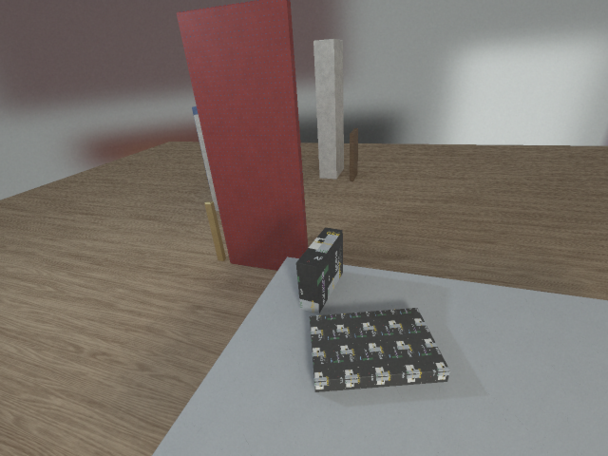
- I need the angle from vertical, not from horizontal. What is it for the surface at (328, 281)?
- 0°
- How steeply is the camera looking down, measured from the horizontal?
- 28°
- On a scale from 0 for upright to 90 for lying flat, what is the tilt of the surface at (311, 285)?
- 0°
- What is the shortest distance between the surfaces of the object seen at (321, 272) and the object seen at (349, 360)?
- 3.3 cm
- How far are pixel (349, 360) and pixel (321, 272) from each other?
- 18.6 cm
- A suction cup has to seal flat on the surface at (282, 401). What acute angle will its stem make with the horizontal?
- 90°
